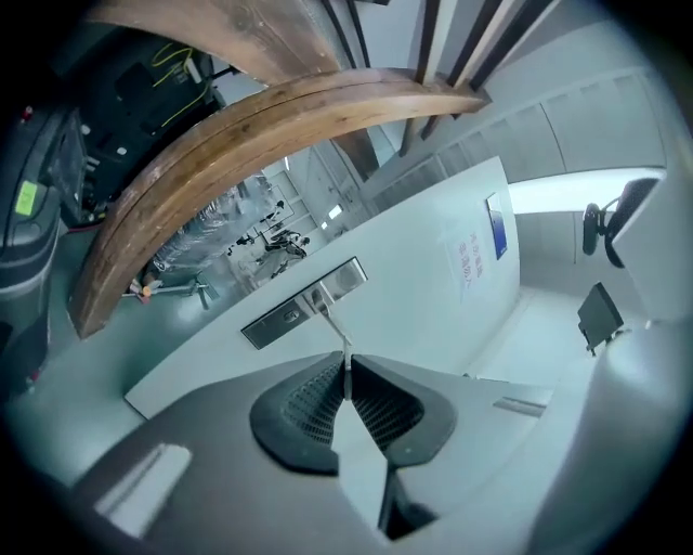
I'm trying to tell which is farther from the camera, pixel (247, 167) or pixel (456, 182).
pixel (456, 182)
Find how much deeper pixel (375, 193) is than pixel (339, 249) in this image. Measure in centimeters. Number only.
195.5
At what distance from the camera does pixel (263, 362) appear (centimeters)? Number only.
37.9
Which of these two is further from the camera: pixel (337, 201), pixel (322, 260)?
pixel (337, 201)
